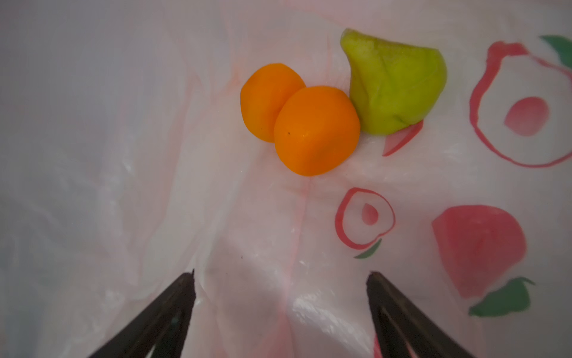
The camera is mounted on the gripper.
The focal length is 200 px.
the orange seen at [316, 128] width (real) (cm): 7.3
depth to the fruit seen at [398, 80] (cm): 14.7
